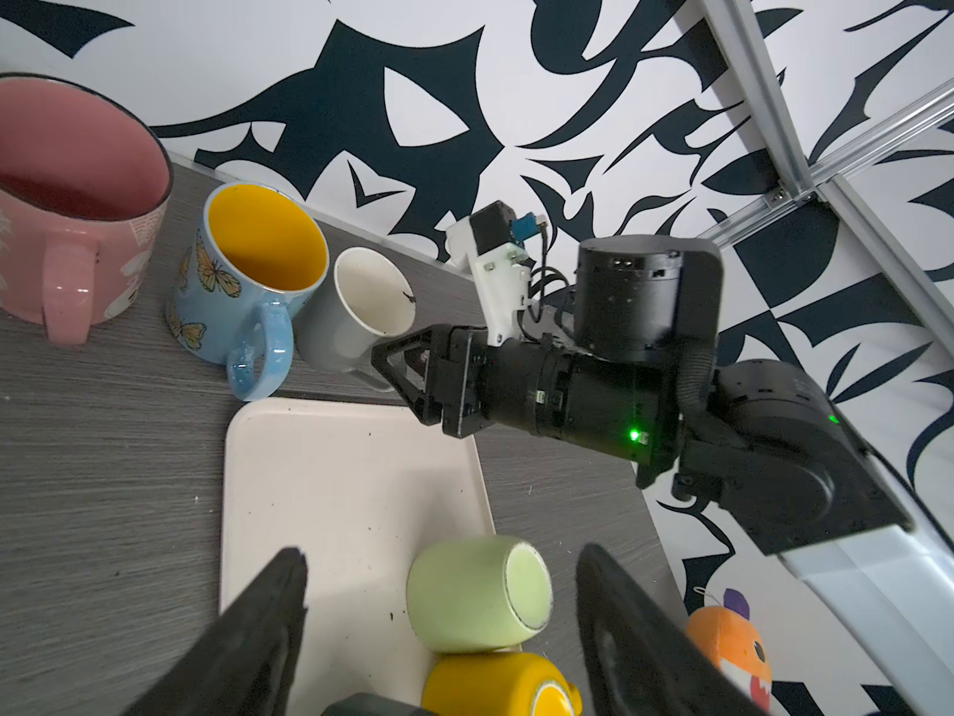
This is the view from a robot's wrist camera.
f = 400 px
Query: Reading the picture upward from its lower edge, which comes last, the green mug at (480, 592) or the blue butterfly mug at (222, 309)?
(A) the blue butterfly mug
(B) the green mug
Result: (A) the blue butterfly mug
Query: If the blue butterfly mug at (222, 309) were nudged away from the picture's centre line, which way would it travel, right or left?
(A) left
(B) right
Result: (A) left
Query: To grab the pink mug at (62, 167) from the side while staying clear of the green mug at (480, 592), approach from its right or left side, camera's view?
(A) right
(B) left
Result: (B) left
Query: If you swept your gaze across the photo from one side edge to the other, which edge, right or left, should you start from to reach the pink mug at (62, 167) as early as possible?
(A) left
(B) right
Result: (A) left
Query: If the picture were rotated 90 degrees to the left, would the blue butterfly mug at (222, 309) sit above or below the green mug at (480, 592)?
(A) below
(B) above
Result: (A) below
